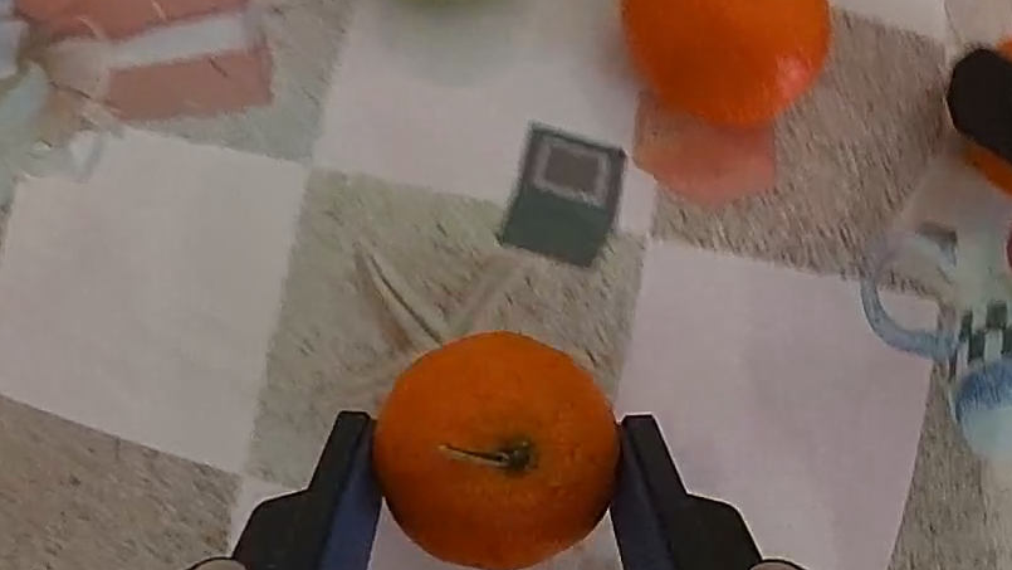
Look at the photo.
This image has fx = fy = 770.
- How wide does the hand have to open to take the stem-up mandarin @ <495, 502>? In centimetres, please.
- I'd say 3 centimetres.
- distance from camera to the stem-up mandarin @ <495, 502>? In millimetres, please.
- Maybe 95 millimetres.
